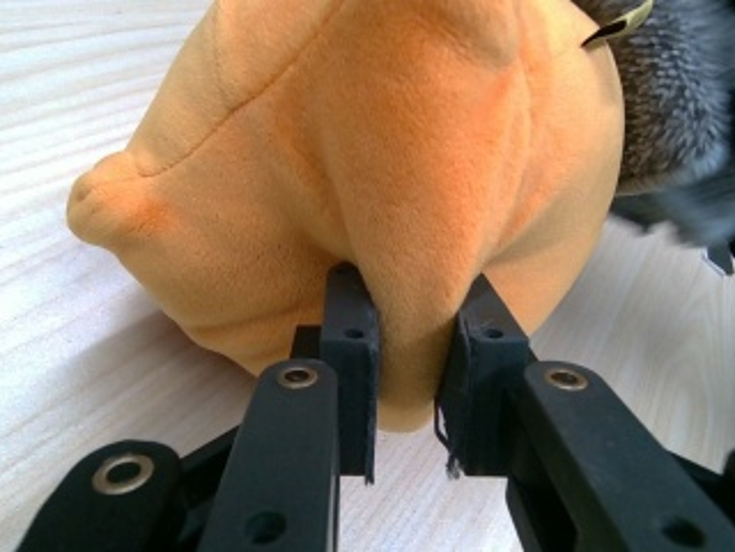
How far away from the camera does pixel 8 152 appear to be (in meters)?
0.163

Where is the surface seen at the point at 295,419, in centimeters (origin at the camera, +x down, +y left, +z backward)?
(1.8, 0.9, -6.2)

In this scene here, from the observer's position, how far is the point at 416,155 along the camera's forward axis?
0.078 metres

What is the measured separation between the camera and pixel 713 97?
0.153 m

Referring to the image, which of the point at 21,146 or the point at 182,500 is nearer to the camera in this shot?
the point at 182,500

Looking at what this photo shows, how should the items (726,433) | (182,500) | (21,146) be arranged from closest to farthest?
(182,500), (21,146), (726,433)

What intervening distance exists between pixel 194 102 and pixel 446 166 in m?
0.047

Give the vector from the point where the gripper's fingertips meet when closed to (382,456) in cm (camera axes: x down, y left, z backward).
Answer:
(5.0, 0.3, -4.6)

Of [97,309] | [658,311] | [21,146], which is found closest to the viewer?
[97,309]

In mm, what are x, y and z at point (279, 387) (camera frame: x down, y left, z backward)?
(15, 12, -68)

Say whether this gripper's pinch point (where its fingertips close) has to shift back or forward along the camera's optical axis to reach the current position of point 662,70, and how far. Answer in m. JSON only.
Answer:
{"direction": "forward", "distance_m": 0.036}

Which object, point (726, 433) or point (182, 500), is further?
point (726, 433)

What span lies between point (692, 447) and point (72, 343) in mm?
259

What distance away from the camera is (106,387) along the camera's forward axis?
13.5 cm

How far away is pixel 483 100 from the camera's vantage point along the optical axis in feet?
0.256

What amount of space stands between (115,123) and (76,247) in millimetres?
63

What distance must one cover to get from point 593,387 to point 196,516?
0.055 meters

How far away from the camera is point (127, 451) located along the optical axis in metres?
0.060

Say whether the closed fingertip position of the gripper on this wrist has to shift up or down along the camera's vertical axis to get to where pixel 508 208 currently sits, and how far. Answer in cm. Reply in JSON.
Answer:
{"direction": "up", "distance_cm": 1.9}

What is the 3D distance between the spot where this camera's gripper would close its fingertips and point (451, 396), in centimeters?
3.2

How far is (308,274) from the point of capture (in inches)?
3.91

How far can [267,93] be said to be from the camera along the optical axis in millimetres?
101

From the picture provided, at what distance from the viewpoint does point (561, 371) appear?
73 millimetres

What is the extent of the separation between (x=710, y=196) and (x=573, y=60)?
11.0 centimetres

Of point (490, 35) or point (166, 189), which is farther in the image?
point (166, 189)

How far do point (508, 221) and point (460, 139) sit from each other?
0.022m

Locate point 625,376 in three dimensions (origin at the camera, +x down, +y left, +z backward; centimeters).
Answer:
(4.8, -12.5, -24.1)
